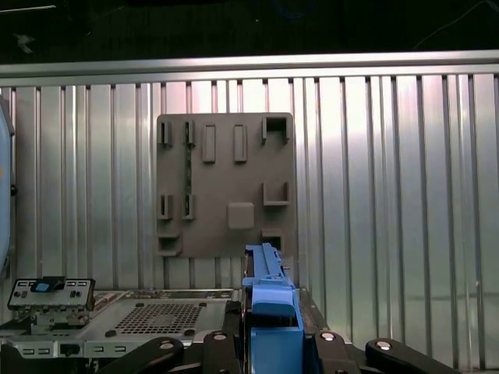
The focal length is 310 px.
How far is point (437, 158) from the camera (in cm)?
47.2
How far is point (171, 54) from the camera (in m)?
1.27
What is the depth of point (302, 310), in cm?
13.9
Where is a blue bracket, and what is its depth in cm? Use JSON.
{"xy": [5, 125], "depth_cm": 44.1}
